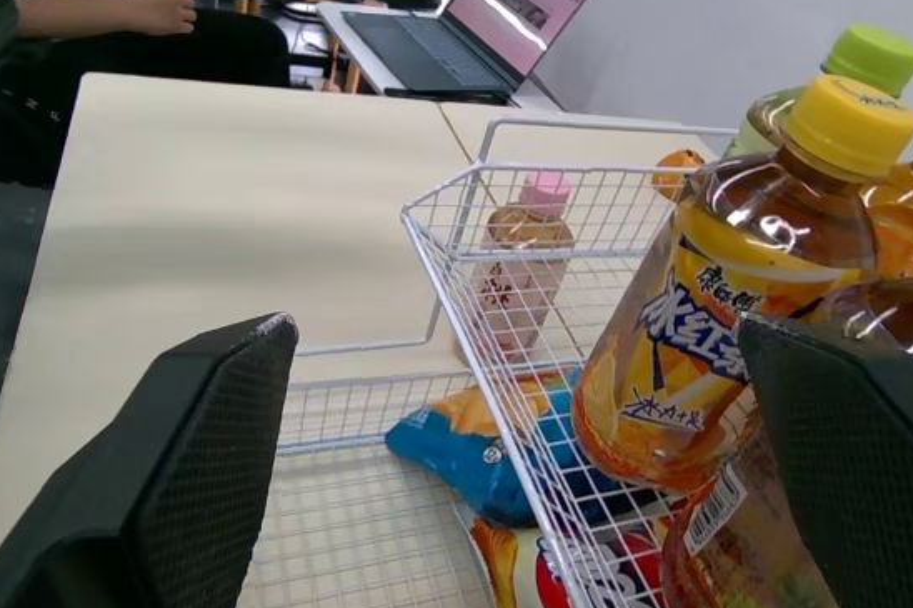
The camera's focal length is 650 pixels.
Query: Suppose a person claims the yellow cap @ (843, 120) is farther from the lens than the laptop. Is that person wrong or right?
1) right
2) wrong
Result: 2)
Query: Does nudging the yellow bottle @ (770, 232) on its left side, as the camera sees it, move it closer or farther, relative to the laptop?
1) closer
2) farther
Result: 2)
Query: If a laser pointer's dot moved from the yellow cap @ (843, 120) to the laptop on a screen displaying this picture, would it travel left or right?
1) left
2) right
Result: 1)
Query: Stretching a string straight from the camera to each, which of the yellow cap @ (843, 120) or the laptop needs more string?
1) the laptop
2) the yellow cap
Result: 1)
